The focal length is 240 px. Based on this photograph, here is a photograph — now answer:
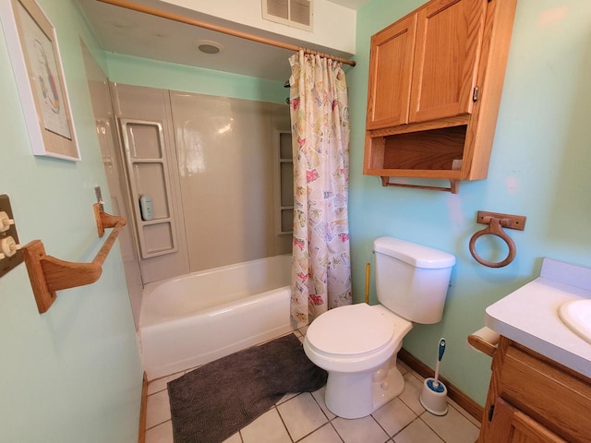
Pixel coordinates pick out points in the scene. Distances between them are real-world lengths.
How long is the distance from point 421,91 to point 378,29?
66 centimetres

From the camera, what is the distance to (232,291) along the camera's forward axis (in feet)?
7.76

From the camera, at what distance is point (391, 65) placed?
4.16 feet

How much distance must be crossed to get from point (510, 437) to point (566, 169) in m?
0.92

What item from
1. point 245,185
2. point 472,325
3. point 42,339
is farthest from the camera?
point 245,185

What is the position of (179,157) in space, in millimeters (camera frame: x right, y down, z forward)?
(-974, -540, 2014)

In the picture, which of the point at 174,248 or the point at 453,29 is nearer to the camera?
the point at 453,29

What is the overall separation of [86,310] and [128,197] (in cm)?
134

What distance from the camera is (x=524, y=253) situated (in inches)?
39.4

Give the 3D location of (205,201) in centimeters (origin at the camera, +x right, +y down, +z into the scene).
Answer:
(-82, -18, 218)

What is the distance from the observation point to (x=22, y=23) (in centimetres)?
54

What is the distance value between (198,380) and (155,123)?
1873 mm

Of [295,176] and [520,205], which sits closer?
[520,205]

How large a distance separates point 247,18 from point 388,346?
1856 mm

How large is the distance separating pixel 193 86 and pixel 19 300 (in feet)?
6.59

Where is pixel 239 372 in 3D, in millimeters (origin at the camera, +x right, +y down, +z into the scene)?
(-365, 986, 1564)

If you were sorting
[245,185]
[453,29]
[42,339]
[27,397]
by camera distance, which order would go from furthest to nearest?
[245,185], [453,29], [42,339], [27,397]

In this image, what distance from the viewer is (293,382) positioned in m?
1.49

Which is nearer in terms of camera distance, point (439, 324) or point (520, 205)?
point (520, 205)

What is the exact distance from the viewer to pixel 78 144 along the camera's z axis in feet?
2.80

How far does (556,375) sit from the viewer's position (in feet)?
1.93

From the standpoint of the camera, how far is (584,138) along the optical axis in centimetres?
83

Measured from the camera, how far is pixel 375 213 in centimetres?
168
